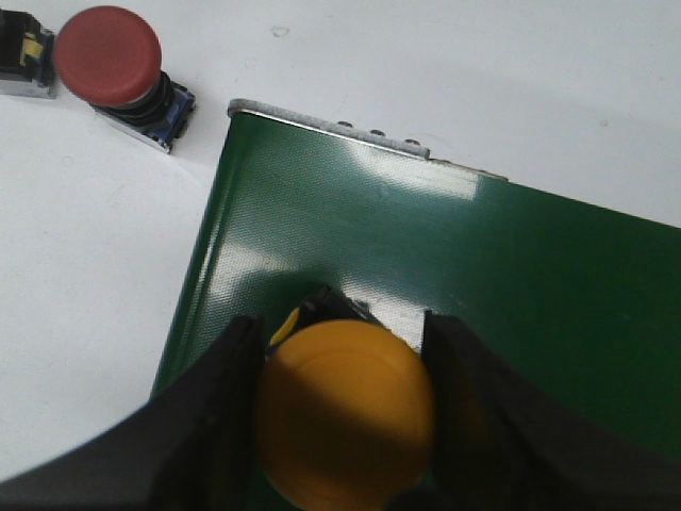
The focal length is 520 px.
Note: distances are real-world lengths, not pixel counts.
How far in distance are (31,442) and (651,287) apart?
28.2 centimetres

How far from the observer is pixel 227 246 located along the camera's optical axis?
0.197 meters

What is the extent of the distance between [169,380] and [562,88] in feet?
0.808

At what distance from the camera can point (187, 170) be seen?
0.882 ft

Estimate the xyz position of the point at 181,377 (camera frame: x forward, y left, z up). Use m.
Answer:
(0.091, 0.028, -0.025)

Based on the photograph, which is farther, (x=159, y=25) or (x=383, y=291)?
(x=159, y=25)

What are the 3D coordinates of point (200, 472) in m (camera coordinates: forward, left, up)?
(0.076, 0.020, -0.035)

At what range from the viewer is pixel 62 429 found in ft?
0.822

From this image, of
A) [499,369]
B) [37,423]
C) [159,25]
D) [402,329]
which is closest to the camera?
[499,369]

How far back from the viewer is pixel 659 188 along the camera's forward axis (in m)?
0.284

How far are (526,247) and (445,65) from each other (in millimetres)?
128

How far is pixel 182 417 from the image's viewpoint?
0.254 ft

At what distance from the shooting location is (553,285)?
202 mm

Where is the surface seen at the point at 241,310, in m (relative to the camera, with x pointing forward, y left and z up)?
(0.194, 0.037, -0.029)

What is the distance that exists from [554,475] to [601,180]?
25.1cm

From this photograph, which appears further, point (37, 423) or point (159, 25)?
point (159, 25)

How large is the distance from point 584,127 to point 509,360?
0.154 m

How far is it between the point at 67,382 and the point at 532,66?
0.951 ft

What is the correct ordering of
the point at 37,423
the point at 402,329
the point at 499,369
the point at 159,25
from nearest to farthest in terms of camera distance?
the point at 499,369 < the point at 402,329 < the point at 37,423 < the point at 159,25

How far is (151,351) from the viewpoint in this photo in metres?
0.257

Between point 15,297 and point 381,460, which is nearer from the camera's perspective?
point 381,460

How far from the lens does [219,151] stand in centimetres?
27.1

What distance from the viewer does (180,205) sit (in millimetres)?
266
